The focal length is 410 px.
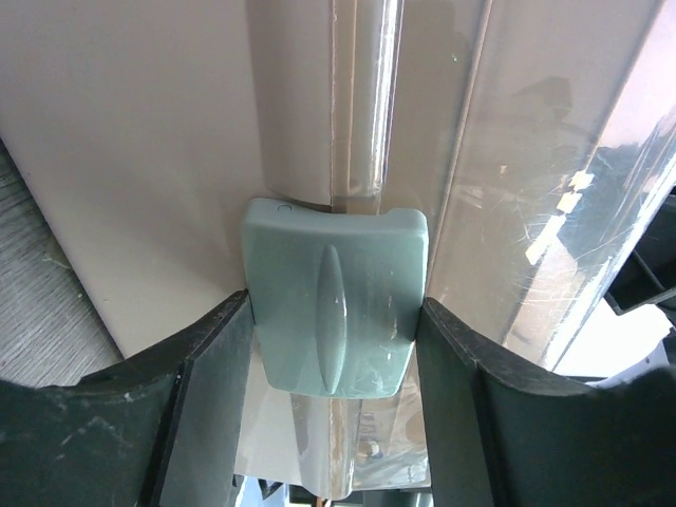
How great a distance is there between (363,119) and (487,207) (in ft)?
0.16

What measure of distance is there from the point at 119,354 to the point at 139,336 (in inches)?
1.64

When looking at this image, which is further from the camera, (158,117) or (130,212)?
(130,212)

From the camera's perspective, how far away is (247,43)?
0.10m

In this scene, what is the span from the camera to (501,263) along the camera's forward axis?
145 millimetres

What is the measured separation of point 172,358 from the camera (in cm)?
8.7

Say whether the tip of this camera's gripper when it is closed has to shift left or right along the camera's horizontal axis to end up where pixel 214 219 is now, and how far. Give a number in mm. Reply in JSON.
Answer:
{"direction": "left", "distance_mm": 38}

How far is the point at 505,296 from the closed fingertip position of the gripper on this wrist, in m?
0.07

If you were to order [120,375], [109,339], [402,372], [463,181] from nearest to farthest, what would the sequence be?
1. [120,375]
2. [463,181]
3. [402,372]
4. [109,339]

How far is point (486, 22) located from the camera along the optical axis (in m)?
0.10

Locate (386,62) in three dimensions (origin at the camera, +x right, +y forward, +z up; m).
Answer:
(0.012, 0.101, 0.047)

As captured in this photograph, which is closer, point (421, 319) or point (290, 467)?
point (421, 319)

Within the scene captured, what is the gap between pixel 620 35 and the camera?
9.9cm

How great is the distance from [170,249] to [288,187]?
0.05 m

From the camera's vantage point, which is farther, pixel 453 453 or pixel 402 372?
pixel 402 372

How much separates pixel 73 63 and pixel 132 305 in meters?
0.09

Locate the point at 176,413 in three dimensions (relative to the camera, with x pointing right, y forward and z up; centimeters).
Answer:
(-2.9, 7.5, -2.9)

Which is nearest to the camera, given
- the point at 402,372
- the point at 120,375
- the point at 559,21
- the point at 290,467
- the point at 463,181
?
the point at 120,375

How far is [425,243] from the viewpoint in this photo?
11.7 cm

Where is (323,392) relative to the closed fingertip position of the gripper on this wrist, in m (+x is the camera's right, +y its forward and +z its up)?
(-0.003, 0.006, -0.035)

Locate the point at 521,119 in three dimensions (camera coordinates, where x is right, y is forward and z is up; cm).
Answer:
(5.0, 11.2, 3.7)

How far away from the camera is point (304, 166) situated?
0.389 ft

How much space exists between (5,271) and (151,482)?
0.11 m

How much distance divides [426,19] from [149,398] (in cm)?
9.8

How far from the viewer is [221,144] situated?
0.12m

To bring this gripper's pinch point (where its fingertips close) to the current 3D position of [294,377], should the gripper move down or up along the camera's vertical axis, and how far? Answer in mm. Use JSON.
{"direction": "down", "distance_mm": 28}

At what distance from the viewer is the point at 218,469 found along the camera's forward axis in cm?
10.1
